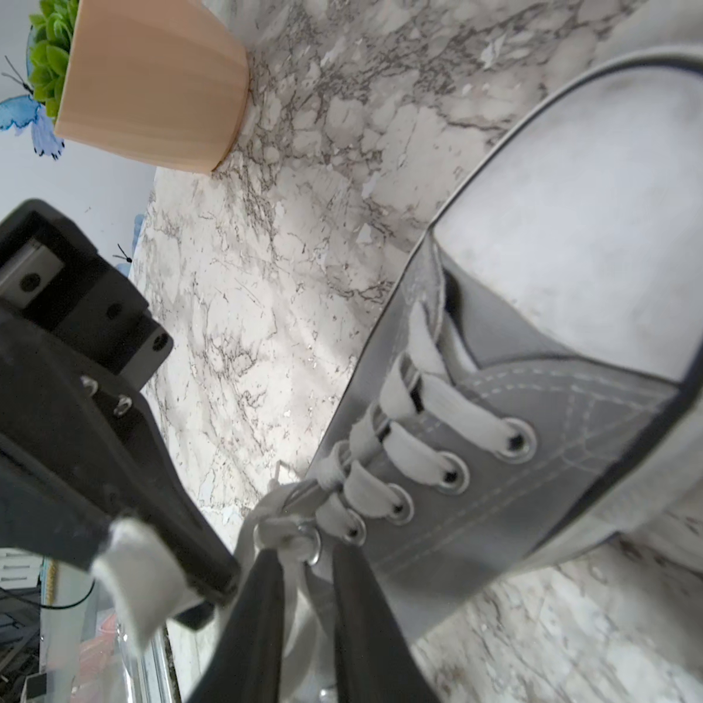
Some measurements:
(1) To grab the shoe at (597, 323), do I steer left or right?
Solution: Right.
(2) Aligning with the tan pot at (156, 79). Lateral correction? Vertical correction, in mm? Roughly is fine.
Solution: Left 102 mm, up 123 mm.
(3) distance from camera to the shoe at (597, 323), in mm? Roughly is fine.
Solution: 76 mm.
